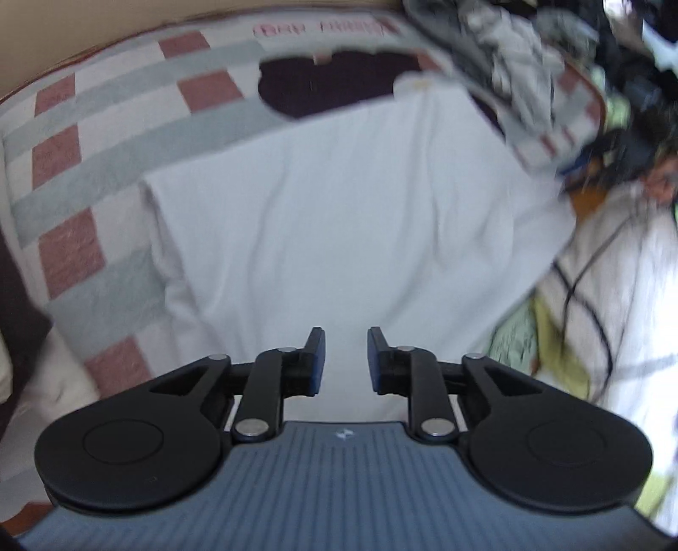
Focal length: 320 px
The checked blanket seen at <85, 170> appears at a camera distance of 23.9 centimetres.
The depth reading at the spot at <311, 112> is 35.6 centimetres.
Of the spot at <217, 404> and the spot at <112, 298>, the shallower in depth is the spot at <217, 404>.
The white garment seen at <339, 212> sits 31.0 centimetres from the camera.
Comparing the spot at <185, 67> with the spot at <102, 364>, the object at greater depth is the spot at <185, 67>.
